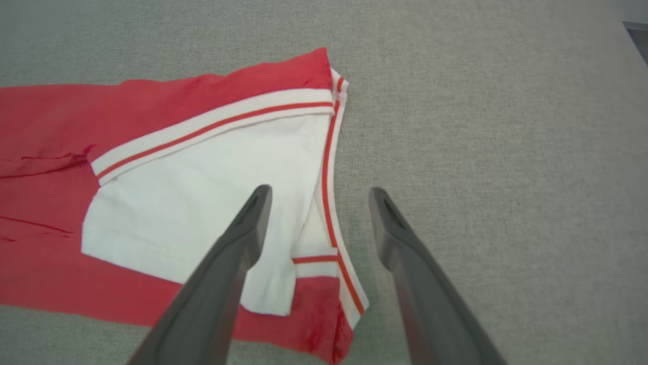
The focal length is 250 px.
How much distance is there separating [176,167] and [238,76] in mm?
72

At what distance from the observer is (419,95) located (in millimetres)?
178

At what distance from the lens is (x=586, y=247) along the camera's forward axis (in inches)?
5.79

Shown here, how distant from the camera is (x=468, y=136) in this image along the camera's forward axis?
6.63 inches

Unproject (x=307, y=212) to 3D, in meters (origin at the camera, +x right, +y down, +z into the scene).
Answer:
(-0.010, 0.020, 0.151)

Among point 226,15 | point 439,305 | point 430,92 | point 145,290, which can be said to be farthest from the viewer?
point 226,15

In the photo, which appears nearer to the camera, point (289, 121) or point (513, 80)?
point (289, 121)

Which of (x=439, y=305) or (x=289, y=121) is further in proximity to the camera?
(x=289, y=121)

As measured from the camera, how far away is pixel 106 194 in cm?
15.3

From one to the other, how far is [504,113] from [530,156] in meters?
0.035

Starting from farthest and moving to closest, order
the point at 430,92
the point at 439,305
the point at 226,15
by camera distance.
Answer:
the point at 226,15 → the point at 430,92 → the point at 439,305

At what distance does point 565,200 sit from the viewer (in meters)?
0.155

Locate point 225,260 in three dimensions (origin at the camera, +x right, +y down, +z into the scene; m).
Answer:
(-0.029, 0.023, 0.072)

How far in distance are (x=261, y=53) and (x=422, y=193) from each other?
16.2cm

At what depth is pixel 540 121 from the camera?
0.171 metres

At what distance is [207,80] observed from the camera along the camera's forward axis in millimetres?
165

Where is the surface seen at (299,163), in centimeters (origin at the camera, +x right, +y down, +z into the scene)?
(-1.5, -1.0, 15.8)

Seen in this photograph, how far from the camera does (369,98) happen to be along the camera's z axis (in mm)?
179

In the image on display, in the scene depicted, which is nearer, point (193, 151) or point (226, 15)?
point (193, 151)

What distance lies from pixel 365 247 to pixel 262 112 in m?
0.107

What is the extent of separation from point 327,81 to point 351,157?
0.051 meters

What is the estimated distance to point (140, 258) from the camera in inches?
5.74

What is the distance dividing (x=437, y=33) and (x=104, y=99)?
0.252m
